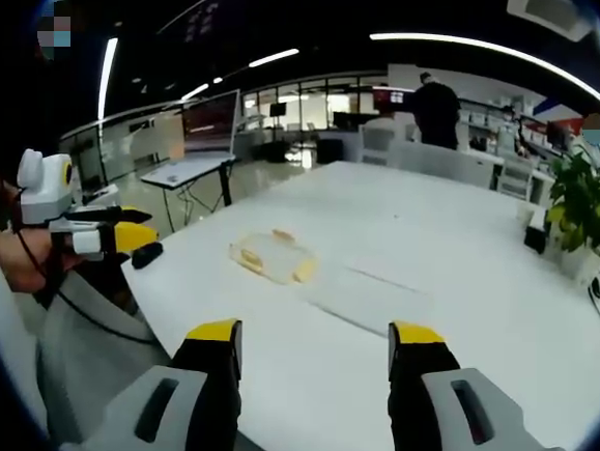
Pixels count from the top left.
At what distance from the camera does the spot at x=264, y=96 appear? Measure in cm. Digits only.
537.1
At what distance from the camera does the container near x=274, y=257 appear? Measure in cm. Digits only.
44.3
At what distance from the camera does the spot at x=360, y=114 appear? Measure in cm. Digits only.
471.6
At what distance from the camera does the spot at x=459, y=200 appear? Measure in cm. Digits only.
66.2
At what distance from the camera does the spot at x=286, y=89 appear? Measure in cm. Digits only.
521.9
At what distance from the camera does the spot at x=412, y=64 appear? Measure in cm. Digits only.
381.1
